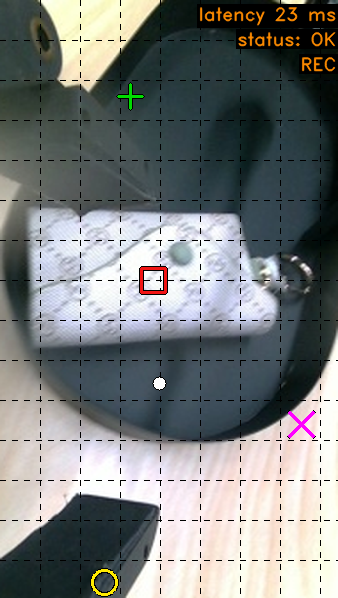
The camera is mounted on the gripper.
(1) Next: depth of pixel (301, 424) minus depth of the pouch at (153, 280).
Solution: 3.0 cm
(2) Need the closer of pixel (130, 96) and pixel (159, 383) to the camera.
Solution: Pixel (159, 383)
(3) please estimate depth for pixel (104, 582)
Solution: 6.8 cm
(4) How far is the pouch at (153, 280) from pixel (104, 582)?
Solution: 10.8 cm
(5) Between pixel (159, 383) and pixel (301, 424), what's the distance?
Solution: 7.6 cm
